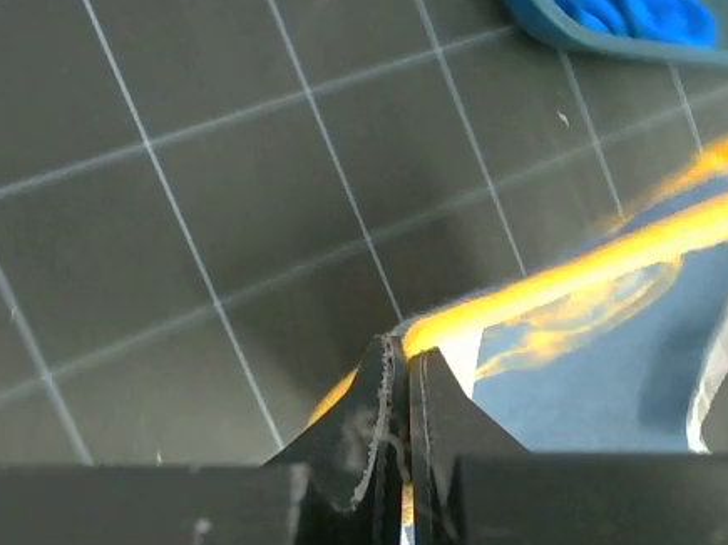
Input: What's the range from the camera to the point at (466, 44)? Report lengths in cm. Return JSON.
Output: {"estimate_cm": 48.3}
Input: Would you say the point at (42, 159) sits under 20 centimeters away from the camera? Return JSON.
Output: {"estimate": false}
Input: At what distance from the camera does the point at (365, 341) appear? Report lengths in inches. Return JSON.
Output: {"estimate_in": 17.9}
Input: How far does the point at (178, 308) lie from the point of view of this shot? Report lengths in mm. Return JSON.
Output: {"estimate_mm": 419}
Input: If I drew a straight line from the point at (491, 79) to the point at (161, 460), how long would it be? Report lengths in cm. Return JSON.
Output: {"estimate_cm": 34.9}
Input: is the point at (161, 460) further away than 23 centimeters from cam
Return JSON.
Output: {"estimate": true}
